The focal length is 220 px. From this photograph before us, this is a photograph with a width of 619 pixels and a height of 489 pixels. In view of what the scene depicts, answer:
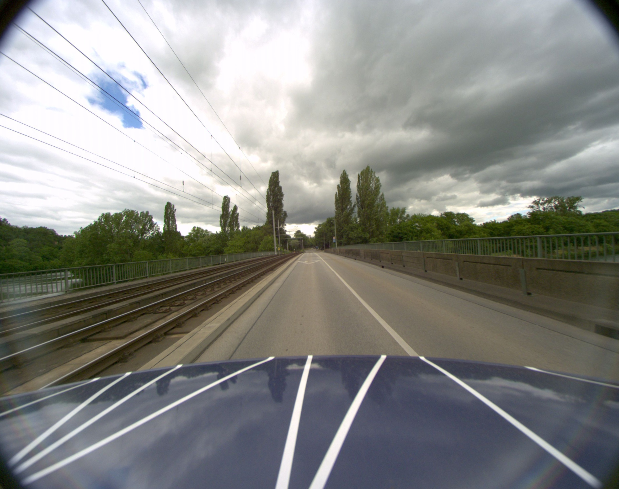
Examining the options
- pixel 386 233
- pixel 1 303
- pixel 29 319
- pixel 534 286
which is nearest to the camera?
pixel 534 286

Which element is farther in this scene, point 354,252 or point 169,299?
point 354,252

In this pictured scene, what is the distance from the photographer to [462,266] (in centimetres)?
668

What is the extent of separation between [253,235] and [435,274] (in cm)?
6620

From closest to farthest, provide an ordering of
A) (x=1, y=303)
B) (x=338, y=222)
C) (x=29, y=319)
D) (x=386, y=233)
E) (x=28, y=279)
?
(x=29, y=319) < (x=1, y=303) < (x=28, y=279) < (x=386, y=233) < (x=338, y=222)

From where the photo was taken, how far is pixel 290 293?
7.79m

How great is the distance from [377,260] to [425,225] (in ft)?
245

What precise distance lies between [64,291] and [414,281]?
13.7m

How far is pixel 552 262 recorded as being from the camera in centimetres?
659

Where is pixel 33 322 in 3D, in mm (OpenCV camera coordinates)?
(-7428, 2022, 5828)

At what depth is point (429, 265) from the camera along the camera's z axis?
28.2 feet

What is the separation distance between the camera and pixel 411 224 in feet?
260

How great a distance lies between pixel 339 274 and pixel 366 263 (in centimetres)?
566

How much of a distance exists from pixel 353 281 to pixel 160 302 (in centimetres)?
744

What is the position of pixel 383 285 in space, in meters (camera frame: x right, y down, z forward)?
(2.82, 1.51, 8.44)

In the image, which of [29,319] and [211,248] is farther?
[211,248]

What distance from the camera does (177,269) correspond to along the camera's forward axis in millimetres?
15473

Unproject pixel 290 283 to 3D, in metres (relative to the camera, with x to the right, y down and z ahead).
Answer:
(-0.91, 1.63, 9.83)

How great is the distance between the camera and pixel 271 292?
8073mm

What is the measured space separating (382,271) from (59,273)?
561 inches

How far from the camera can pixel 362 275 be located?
11459mm

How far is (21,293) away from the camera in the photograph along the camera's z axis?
7214 mm

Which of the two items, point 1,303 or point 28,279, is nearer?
point 1,303
